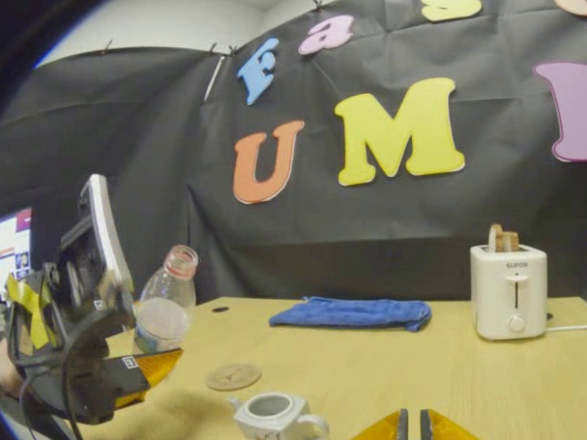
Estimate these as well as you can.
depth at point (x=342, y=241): 84.8 cm
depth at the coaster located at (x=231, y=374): 44.3 cm
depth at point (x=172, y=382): 44.6 cm
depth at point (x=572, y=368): 23.0 cm
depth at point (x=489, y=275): 40.7 cm
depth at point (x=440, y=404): 26.2 cm
